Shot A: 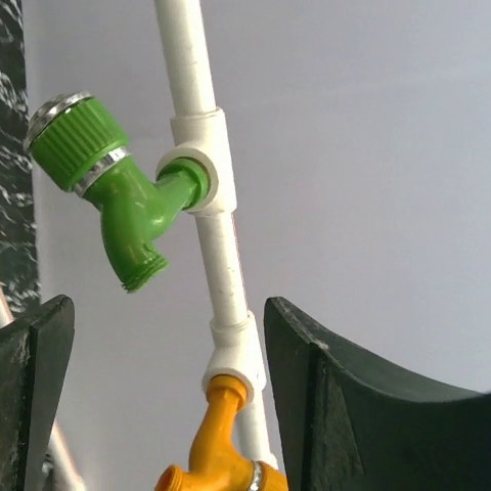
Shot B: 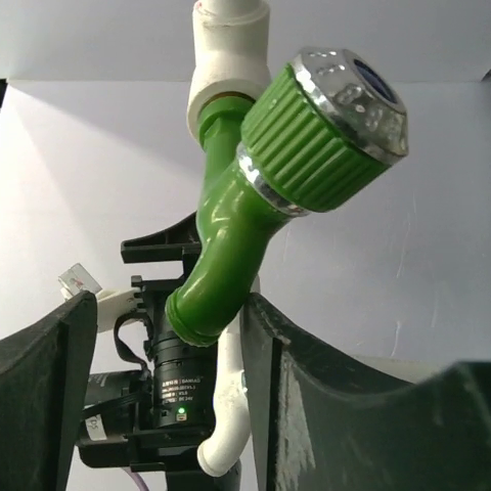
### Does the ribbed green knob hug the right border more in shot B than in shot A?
Yes

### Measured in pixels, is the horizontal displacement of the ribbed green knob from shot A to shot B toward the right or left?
Right

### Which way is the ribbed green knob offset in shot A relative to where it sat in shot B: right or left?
Left

